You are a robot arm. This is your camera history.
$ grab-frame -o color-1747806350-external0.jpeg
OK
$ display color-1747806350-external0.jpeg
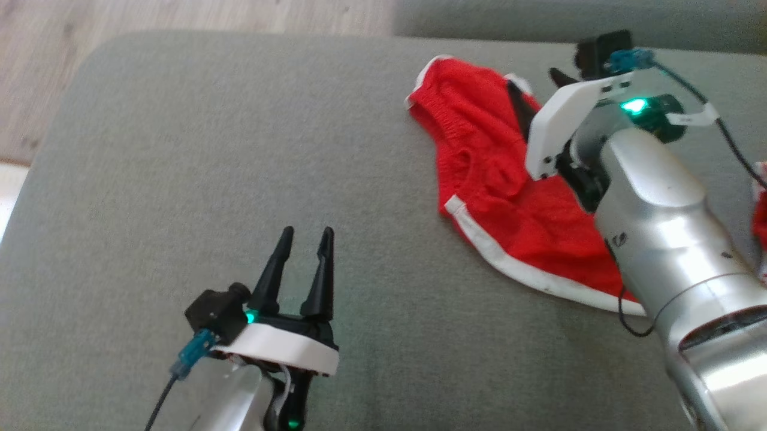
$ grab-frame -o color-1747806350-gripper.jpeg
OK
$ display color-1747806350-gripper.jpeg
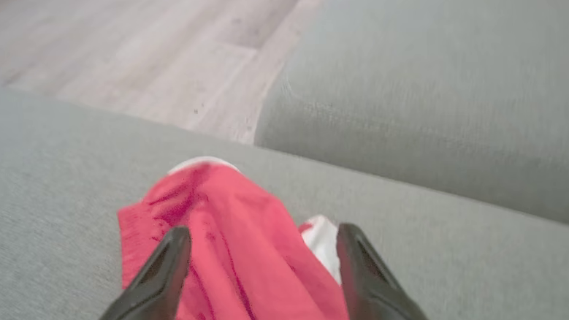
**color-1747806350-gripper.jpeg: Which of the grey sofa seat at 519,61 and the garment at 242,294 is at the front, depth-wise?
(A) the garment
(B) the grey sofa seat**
A

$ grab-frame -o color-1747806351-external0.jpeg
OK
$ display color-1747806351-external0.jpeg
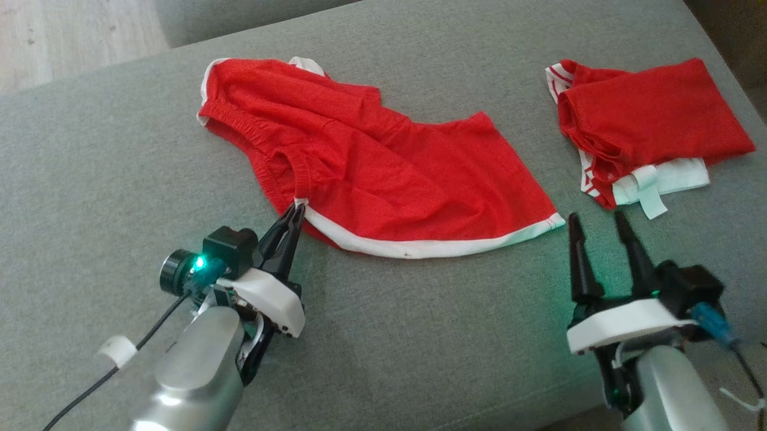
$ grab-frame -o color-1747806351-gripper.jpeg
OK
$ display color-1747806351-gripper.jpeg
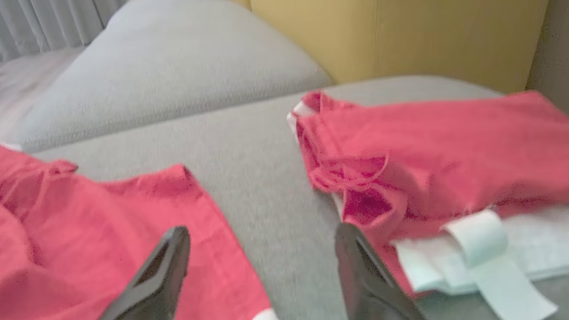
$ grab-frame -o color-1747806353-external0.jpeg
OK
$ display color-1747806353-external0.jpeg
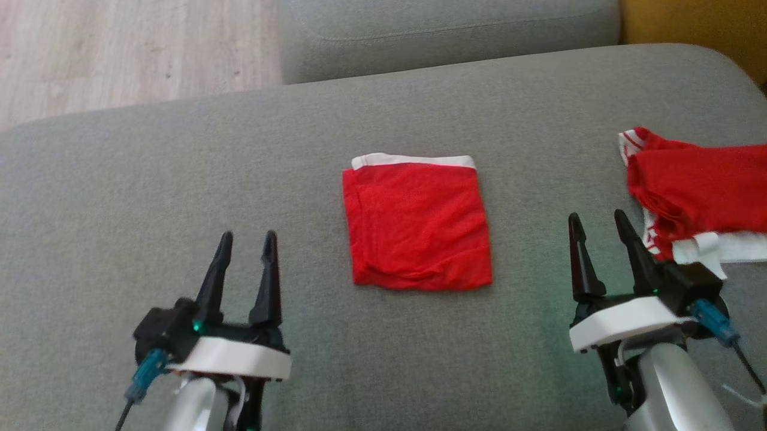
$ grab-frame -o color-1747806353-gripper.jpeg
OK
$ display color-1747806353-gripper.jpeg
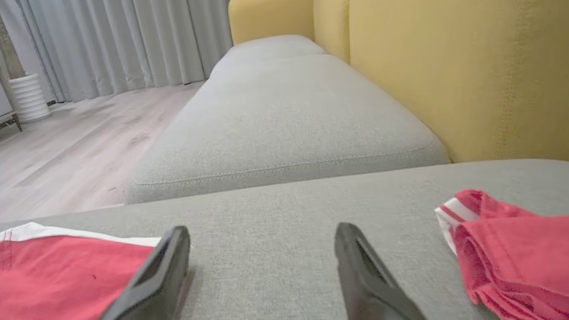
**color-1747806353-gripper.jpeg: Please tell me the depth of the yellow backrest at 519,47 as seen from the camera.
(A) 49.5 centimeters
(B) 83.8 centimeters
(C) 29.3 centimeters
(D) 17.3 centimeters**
A

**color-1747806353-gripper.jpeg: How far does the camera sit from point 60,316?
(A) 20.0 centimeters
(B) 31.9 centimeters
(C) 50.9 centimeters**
A

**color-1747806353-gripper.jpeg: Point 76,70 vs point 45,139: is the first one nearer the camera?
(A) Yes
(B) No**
B

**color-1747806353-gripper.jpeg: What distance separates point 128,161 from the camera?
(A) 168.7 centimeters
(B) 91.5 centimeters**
A

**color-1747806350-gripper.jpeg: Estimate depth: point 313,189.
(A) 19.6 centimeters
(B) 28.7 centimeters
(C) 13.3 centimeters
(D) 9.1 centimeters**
B

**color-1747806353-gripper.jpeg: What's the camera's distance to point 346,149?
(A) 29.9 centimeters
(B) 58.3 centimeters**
B

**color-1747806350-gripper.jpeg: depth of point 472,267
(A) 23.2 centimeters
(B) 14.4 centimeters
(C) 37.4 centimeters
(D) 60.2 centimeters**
A

